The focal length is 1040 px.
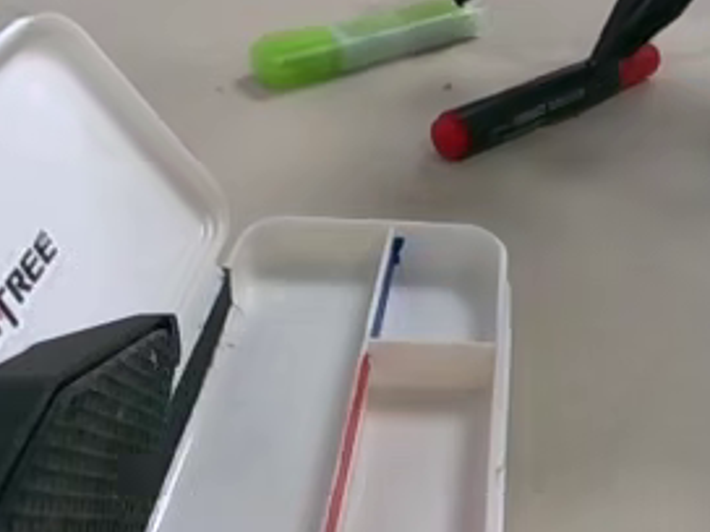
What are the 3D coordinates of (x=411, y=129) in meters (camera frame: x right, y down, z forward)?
(0.024, -0.057, 0.426)

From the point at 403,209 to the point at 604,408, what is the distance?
12.1 cm

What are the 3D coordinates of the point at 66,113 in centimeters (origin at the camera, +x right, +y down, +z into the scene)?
(-8.3, -4.4, 30.7)

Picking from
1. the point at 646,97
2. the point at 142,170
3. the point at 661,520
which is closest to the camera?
the point at 661,520

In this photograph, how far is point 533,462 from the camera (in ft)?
0.874

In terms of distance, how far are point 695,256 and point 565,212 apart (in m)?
0.051

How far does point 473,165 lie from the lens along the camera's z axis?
0.400m

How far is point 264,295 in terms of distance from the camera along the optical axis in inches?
13.05

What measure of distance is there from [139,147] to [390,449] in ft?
0.420

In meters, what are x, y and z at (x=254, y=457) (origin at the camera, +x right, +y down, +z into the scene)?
(-0.026, 0.051, 0.272)

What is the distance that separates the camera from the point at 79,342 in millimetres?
90

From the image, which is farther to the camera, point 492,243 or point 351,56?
point 351,56

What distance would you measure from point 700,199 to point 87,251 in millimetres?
219

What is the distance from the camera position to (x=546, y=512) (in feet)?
0.827

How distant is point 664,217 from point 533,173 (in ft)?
0.180

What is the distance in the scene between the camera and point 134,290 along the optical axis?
0.304 m

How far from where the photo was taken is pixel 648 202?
0.372m

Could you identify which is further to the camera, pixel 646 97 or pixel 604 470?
pixel 646 97

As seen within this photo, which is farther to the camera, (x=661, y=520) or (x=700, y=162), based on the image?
(x=700, y=162)

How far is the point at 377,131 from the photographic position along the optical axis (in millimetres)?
424

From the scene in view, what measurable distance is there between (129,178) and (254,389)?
78 mm

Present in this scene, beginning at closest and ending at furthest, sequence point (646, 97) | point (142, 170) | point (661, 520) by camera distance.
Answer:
point (661, 520) → point (142, 170) → point (646, 97)

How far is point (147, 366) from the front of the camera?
0.095 meters
